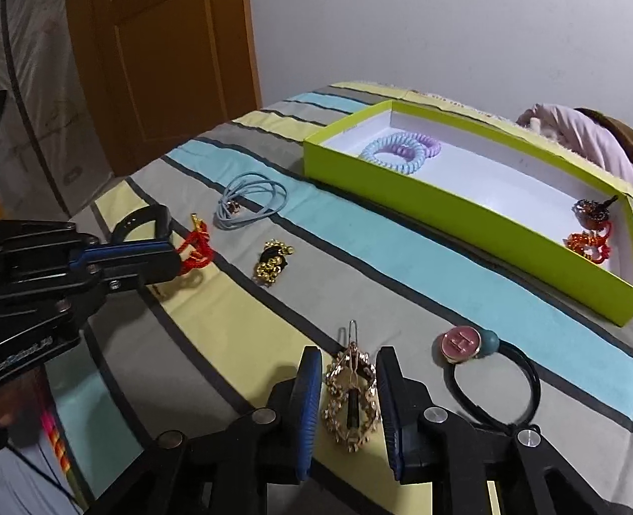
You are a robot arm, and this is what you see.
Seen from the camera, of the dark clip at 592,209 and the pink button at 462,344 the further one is the dark clip.
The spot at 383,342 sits 146 mm from the camera.
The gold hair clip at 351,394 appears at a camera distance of 124 mm.
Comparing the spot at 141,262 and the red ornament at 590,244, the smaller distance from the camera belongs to the spot at 141,262.
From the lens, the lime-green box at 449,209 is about 179 mm away.
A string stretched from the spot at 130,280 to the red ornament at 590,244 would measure 300 mm.
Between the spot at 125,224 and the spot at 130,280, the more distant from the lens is the spot at 125,224.
